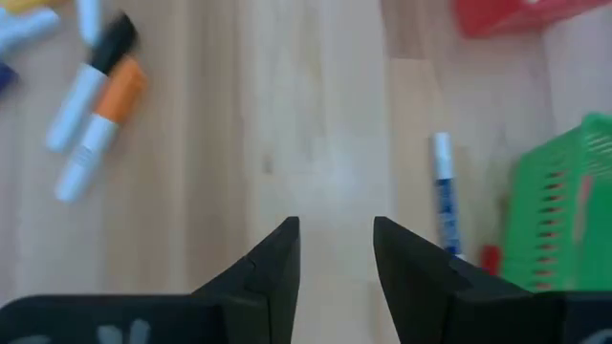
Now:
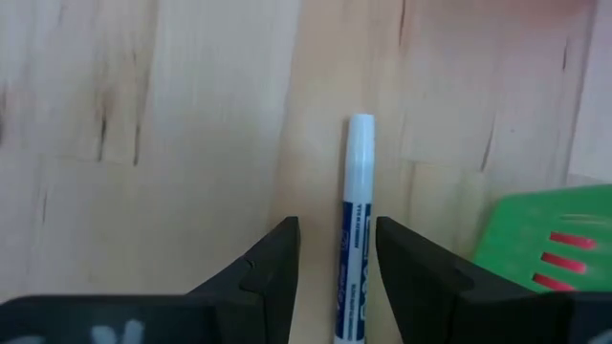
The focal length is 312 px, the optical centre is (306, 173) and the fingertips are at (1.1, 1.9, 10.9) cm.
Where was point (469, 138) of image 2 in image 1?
[491, 130]
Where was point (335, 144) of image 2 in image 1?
[424, 151]
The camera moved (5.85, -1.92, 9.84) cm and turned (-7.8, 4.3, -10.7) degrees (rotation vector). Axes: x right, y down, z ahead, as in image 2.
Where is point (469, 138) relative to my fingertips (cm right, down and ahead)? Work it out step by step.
Match in image 1: (491, 130)
Lens distortion: small, but the shift is too small to rely on once the turn is undone
Depth by eye ≈ 12.7 cm
Right of the camera = (x - centre x) * depth / focal length = (469 - 306) * 12.7 / 312 = 6.6 cm
Down from the camera = (y - centre y) * depth / focal length = (138 - 173) * 12.7 / 312 = -1.4 cm
Offset = (right, down, depth) - fingertips = (6.6, -1.4, 12.7) - (1.1, 1.9, 10.9) = (5.5, -3.3, 1.8) cm
Between the fingers? no
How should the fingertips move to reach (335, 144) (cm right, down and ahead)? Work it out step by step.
Match in image 1: (424, 151)
Lens distortion: small
Corrected for the turn = (424, 151) rotated by (7.8, -4.3, 10.7) degrees = (405, 129)
Disparity in x = 405 - 335 = 70 px
Pixels from centre = 405 - 306 = 99 px
Depth = (focal length * move right - pixels from centre * move ahead) / disparity = (312 * 5.85 - 99 * 9.84) / 70 = (1825.2 - 974.16) / 70 = 851.04 / 70 = 12.2 cm
Right of the camera = (x - centre x) * depth / focal length = (335 - 306) * 12.2 / 312 = 1.1 cm
Down from the camera = (y - centre y) * depth / focal length = (144 - 173) * 12.2 / 312 = -1.1 cm
Offset = (right, down, depth) - fingertips = (1.1, -1.1, 12.2) - (1.1, 1.9, 10.9) = (0.0, -3.0, 1.3) cm
Between the fingers? no
